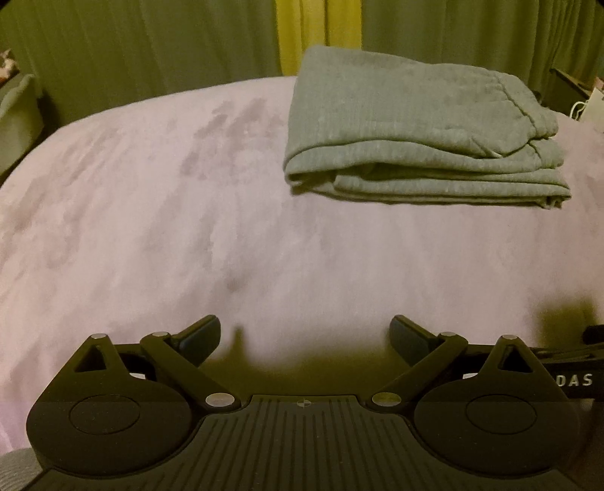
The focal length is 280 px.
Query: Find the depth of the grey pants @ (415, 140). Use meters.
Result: Close to 0.205 meters.
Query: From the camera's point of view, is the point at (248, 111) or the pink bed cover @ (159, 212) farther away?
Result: My answer is the point at (248, 111).
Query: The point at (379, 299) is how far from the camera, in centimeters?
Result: That's 19.2 centimeters.
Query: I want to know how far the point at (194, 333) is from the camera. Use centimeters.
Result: About 11.0 centimeters.
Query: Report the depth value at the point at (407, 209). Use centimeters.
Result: I'd estimate 23.7 centimeters.
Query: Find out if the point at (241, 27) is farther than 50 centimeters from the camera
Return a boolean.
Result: True
